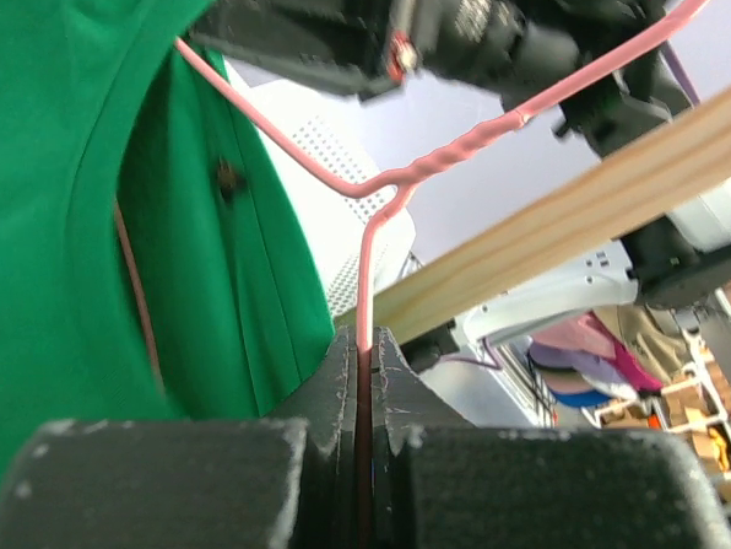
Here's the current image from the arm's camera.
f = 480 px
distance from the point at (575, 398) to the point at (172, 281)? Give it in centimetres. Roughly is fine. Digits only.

105

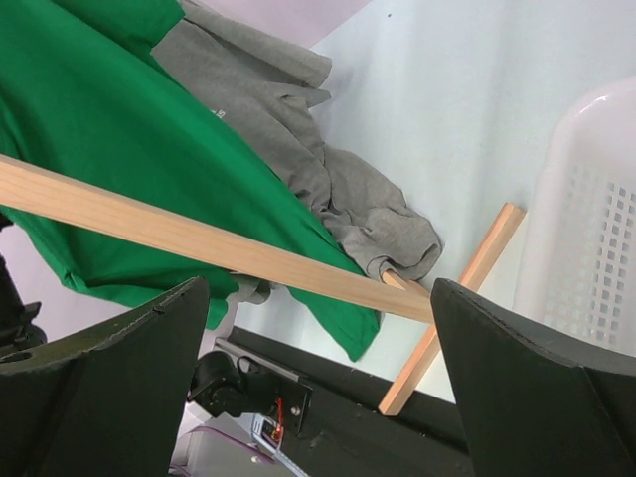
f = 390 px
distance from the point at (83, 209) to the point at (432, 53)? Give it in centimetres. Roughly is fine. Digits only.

55

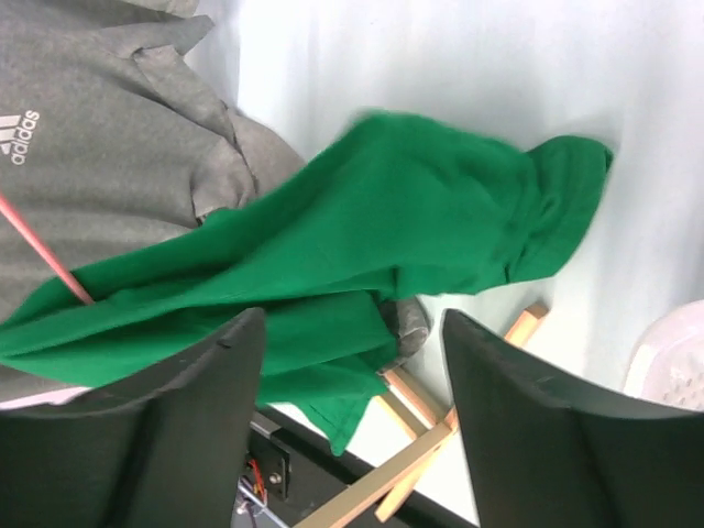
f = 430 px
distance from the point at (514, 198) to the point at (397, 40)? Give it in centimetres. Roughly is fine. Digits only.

19

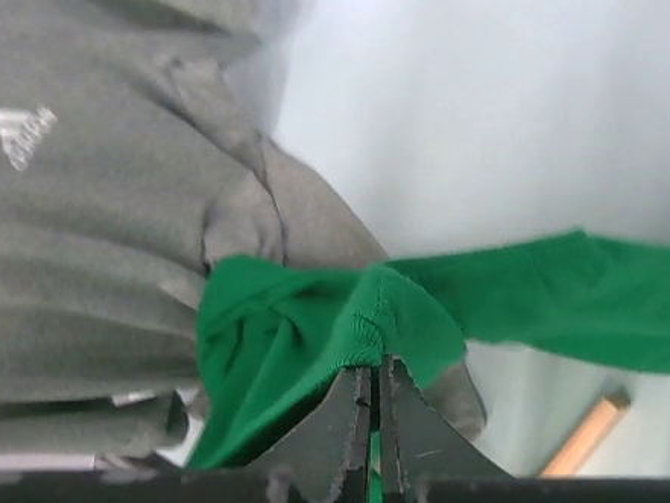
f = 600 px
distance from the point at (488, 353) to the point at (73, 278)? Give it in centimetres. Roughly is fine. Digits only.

36

